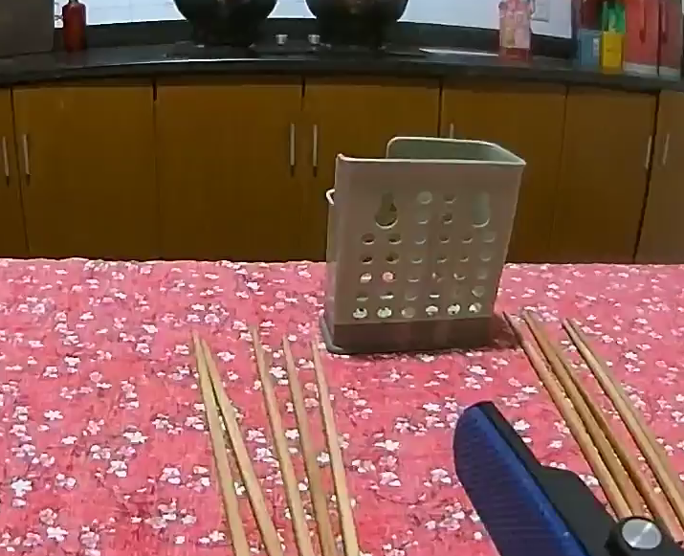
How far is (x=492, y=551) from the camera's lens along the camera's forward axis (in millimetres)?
264

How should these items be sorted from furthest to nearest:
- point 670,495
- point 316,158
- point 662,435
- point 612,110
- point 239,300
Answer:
point 612,110, point 316,158, point 239,300, point 662,435, point 670,495

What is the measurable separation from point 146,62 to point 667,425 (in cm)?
136.3

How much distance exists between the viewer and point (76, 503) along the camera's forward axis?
26.2 centimetres

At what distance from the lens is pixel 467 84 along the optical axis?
153.7 centimetres

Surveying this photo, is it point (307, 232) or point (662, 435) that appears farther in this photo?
point (307, 232)

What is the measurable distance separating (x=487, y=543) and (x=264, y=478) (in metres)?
0.123

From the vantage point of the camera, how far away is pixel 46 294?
18.10 inches

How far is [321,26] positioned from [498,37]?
2.542 feet

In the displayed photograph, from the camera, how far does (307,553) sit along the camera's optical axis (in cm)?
25.5

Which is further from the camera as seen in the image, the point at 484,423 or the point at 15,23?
the point at 15,23

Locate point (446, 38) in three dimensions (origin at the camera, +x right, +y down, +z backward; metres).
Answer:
(0.410, -0.851, -2.012)

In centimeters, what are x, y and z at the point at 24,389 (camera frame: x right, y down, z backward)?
(-20.3, 7.6, -34.0)

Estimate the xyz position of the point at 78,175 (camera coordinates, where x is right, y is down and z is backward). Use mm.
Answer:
(-676, -266, -1405)

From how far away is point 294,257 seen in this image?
163.0 centimetres

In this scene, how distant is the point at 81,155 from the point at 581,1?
73.85 inches

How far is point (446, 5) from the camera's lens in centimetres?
197.2

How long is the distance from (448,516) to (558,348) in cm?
21.0

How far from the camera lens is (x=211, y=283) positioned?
1.672 feet

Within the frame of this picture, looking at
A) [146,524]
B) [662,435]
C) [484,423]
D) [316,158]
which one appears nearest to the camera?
[484,423]

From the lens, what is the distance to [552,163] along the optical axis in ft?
5.524

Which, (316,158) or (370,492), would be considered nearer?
(370,492)

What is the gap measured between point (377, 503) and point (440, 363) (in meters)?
0.152
